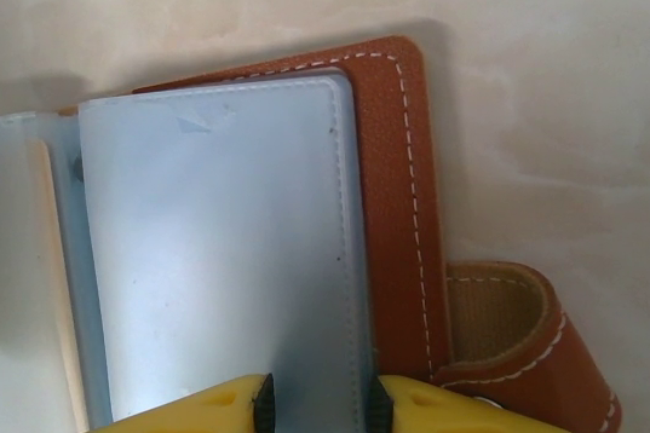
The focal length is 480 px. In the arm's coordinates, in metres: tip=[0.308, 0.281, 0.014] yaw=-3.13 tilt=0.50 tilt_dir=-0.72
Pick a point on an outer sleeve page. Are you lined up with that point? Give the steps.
Outer sleeve page: pixel (226, 250)
Going straight down, the gripper lands at: (325, 397)
Gap right in the picture ≈ -0.017 m
Gap up in the picture ≈ 0.029 m
Picture right, in the arm's axes = (cos(yaw), sin(yaw)) = (cos(-3.13), sin(-3.13)) = (-1.000, -0.012)
Picture up, in the arm's axes = (-sin(yaw), cos(yaw)) = (0.012, -1.000)
Move = gap right × picture right + gap up × picture up = -0.017 × (-1.000, -0.012) + 0.029 × (0.012, -1.000) = (0.017, -0.029) m
New position = tip + move = (0.308, 0.281) + (0.017, -0.029) = (0.325, 0.252) m
Distance to move = √(0.017² + (-0.029)²) = 0.034 m
Lined up (within 0.02 m)? 0.034 ≥ 0.02, so no
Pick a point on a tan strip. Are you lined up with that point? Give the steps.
Tan strip: pixel (61, 293)
Going straight down, the gripper lands at: (325, 397)
Gap right in the picture ≈ -0.061 m
Gap up in the picture ≈ 0.017 m
Picture right, in the arm's axes = (cos(yaw), sin(yaw)) = (cos(-3.13), sin(-3.13)) = (-1.000, -0.012)
Picture up, in the arm's axes = (-sin(yaw), cos(yaw)) = (0.012, -1.000)
Move = gap right × picture right + gap up × picture up = -0.061 × (-1.000, -0.012) + 0.017 × (0.012, -1.000) = (0.061, -0.016) m
New position = tip + move = (0.308, 0.281) + (0.061, -0.016) = (0.369, 0.265) m
Distance to move = √(0.061² + (-0.016)²) = 0.063 m
Lined up (within 0.02 m)? 0.063 ≥ 0.02, so no
